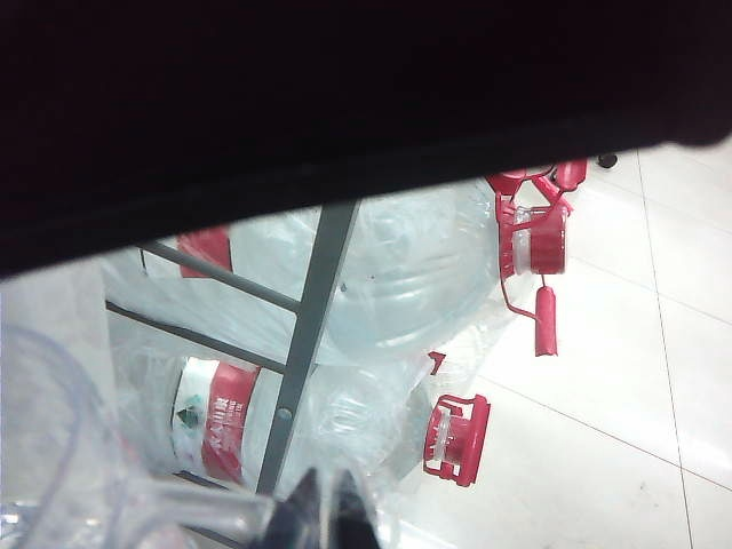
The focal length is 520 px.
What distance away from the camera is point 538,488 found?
850mm

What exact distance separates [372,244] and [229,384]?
0.294 m

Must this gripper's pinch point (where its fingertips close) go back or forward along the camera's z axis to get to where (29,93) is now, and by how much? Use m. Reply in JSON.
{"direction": "back", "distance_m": 0.045}

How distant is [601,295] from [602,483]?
493 mm

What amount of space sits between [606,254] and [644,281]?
11.3 cm

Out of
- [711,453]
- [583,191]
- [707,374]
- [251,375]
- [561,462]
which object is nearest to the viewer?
[251,375]

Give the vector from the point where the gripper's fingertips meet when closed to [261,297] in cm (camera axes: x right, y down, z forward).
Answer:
(-7.3, -2.2, 28.0)

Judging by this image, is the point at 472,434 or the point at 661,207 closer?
the point at 472,434

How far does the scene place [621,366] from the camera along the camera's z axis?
3.579 ft

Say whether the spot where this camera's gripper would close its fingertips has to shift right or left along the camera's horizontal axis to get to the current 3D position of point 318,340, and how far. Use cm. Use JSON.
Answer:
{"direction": "left", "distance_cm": 3.3}

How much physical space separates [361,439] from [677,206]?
1502 mm

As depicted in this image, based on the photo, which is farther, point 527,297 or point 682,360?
point 682,360

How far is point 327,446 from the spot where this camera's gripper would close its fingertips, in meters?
0.491

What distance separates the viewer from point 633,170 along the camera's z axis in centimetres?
174.8

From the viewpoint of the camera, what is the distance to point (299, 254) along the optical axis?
38.3 cm

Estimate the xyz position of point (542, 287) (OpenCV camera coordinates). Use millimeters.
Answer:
(168, 12, 522)

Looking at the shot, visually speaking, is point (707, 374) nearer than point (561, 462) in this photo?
No

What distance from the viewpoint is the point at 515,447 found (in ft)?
2.930

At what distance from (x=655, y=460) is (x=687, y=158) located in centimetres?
140.8

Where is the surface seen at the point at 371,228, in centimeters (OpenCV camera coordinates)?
(-0.3, -3.5, 38.1)

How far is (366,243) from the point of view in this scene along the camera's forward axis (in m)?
0.382

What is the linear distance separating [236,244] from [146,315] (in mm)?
121

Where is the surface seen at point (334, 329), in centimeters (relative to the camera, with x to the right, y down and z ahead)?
(-3.2, 4.2, 40.6)

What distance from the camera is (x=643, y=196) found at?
164.1 centimetres

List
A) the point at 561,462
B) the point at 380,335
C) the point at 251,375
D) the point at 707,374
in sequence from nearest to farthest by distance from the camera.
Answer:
the point at 380,335 < the point at 251,375 < the point at 561,462 < the point at 707,374

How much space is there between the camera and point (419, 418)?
0.619 metres

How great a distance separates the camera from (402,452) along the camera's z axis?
605 mm
